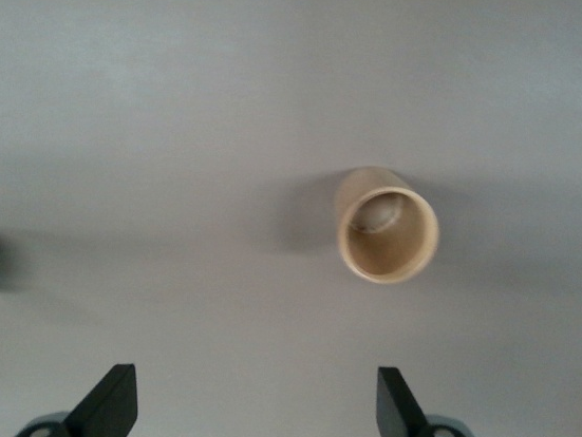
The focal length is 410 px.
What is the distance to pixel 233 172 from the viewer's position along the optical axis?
45.5 centimetres

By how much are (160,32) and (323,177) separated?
0.745ft

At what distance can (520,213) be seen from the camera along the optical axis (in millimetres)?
445

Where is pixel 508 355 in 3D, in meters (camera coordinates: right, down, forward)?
(0.264, 0.166, 0.492)

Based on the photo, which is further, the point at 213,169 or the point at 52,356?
the point at 52,356

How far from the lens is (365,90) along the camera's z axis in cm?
42.2

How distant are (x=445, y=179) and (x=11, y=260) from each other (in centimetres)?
52.9

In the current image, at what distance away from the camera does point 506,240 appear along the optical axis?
45.4 cm

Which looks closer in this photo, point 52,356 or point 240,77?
point 240,77

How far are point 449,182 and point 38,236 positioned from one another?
48.6 cm

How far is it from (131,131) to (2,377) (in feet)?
1.32

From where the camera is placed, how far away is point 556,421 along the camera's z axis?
51.2cm

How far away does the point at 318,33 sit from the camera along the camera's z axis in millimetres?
411

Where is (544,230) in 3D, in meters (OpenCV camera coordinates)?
(0.279, 0.013, 0.449)

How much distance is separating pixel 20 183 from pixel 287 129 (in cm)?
32.1

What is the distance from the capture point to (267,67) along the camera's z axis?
0.42 meters

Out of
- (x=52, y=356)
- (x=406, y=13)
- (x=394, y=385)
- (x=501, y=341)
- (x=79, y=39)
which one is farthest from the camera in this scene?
(x=52, y=356)

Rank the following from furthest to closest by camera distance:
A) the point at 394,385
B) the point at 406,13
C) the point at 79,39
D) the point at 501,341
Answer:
the point at 501,341 > the point at 79,39 > the point at 406,13 > the point at 394,385

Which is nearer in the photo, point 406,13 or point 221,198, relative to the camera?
point 406,13

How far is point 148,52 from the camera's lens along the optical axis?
426 millimetres

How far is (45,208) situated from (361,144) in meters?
0.38

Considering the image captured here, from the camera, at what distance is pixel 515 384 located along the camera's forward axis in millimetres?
502

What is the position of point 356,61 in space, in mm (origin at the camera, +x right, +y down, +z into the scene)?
(66, -159, 416)
